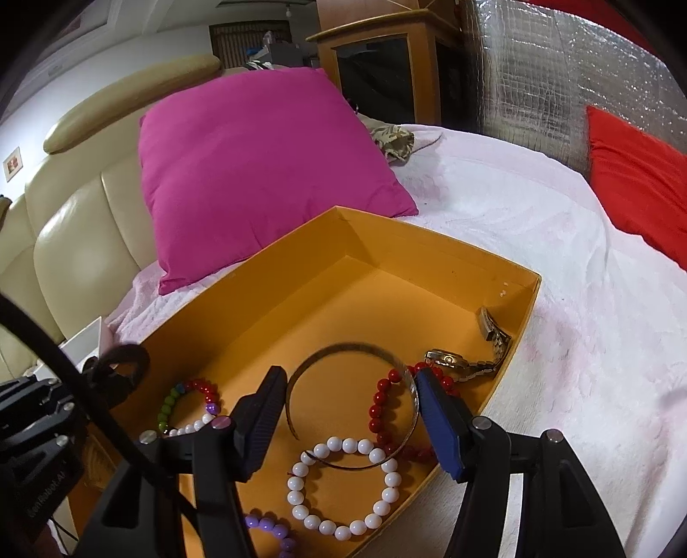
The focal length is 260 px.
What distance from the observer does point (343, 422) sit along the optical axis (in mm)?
158

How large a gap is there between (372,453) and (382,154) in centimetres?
39.9

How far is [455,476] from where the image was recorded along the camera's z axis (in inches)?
2.46

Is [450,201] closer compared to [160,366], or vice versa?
[160,366]

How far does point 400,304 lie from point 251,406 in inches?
6.42

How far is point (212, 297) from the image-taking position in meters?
0.20

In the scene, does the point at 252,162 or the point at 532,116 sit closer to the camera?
the point at 252,162

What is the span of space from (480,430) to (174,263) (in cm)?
35.6

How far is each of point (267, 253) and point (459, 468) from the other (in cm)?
20.9

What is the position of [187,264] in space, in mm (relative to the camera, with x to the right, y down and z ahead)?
(-207, -49, 295)

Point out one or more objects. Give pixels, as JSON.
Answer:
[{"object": "bangle", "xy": [357, 404]}]

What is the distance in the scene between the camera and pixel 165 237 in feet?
0.89

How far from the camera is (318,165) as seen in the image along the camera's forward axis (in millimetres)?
308

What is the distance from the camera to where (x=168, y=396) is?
0.594 feet

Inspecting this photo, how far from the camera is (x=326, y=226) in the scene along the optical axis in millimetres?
252

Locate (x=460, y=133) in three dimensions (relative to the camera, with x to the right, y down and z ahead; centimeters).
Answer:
(24.6, -36.7, 45.0)

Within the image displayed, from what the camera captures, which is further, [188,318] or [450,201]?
[450,201]

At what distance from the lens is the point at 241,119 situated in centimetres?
27.2
